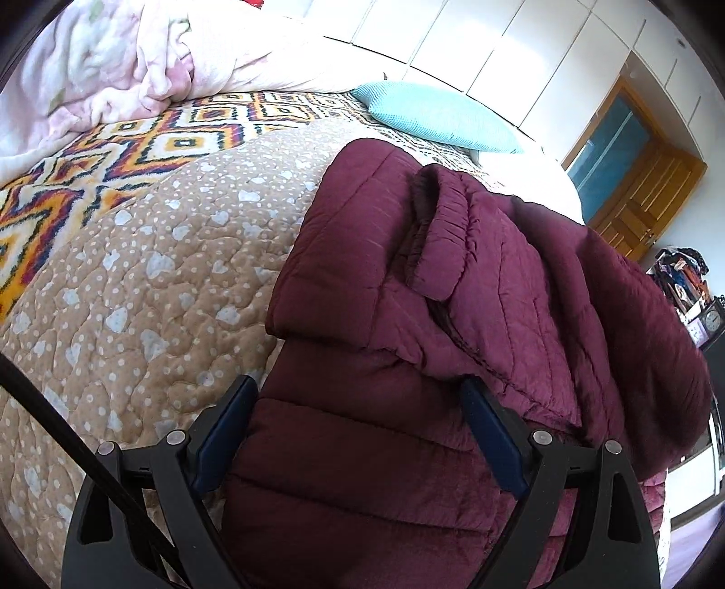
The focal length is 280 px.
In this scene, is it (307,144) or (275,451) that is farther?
(307,144)

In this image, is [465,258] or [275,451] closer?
[275,451]

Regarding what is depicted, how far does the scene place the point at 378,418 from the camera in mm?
96

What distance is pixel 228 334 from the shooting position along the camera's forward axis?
11.7 centimetres

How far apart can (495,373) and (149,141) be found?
366 millimetres

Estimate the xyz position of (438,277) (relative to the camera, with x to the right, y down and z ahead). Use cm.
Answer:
(3.2, -1.0, 11.1)

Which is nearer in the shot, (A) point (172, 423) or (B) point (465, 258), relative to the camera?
(A) point (172, 423)

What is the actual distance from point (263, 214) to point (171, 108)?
348mm

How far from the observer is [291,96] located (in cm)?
49.7

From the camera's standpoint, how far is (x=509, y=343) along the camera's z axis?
110mm

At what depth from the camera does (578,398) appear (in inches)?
4.33

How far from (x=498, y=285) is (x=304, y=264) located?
90 mm

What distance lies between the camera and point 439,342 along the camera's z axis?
0.368ft

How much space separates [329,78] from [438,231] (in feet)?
2.337

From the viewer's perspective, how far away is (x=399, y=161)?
17.4 centimetres

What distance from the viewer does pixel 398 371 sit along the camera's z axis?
10.8cm

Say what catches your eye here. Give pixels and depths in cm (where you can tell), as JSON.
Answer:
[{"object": "zigzag patterned blanket", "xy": [136, 145]}, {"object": "maroon quilted puffer jacket", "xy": [476, 317], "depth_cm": 11.0}, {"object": "teal pillow", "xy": [435, 116], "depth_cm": 52.6}, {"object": "tan spotted quilt", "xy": [150, 290], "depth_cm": 11.1}, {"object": "wooden door", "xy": [644, 190]}, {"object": "gathered cuff", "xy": [442, 236], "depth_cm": 11.7}]

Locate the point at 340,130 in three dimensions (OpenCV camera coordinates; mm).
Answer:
(-33, -274, 383)
